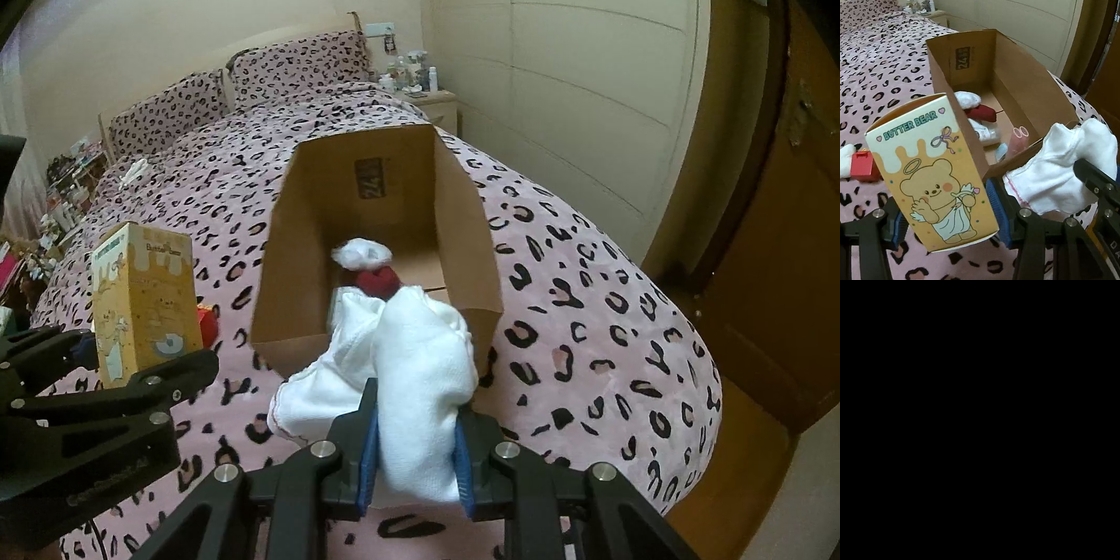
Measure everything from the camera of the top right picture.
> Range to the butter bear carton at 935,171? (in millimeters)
72
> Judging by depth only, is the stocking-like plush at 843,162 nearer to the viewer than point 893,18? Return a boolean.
True
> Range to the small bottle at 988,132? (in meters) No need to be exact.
0.31
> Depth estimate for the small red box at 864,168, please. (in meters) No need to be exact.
0.25
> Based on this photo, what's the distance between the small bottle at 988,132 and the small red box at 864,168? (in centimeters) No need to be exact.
24
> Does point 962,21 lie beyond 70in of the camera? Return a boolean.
False
